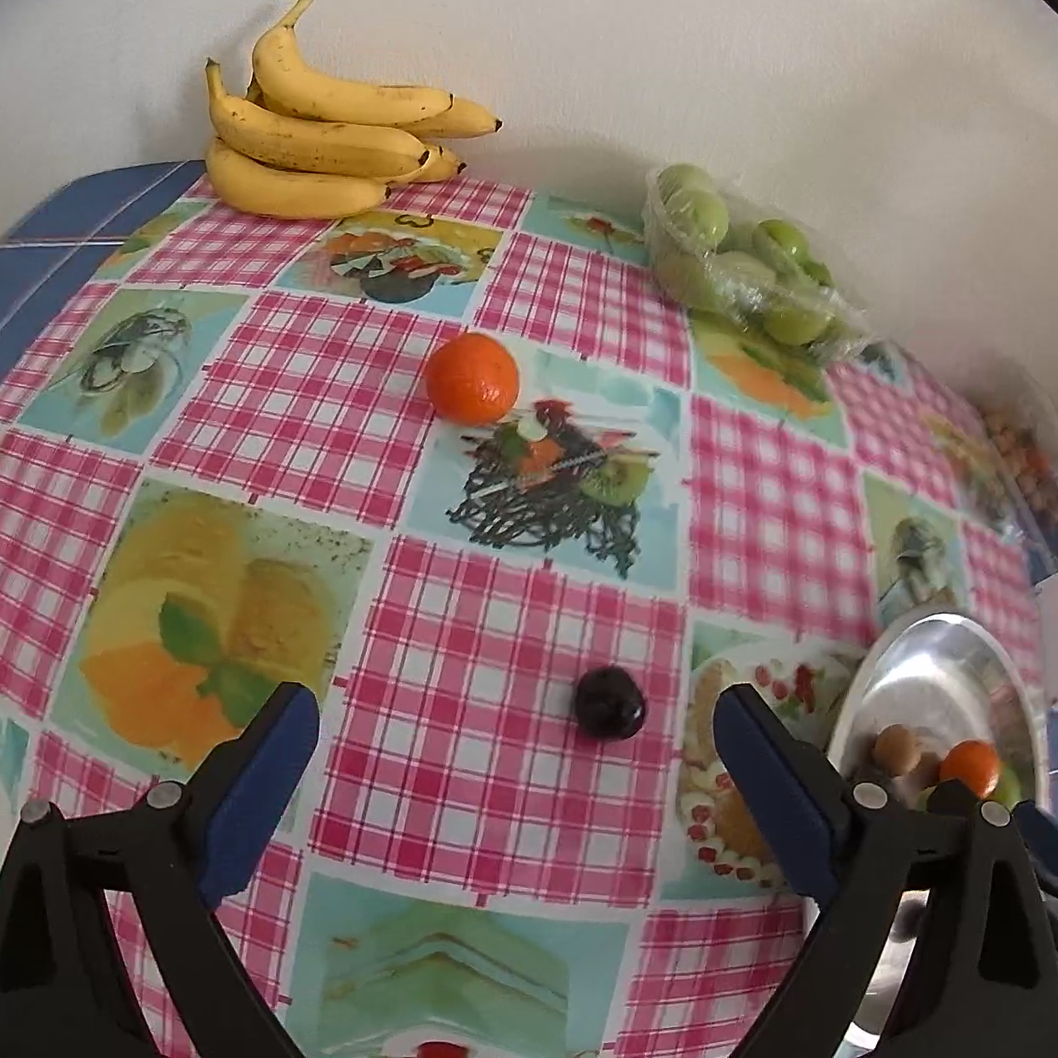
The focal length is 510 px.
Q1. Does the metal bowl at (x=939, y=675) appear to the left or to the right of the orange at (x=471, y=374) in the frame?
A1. Right

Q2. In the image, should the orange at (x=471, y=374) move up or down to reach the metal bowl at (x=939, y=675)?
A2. Down

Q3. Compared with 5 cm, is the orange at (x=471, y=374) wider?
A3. No

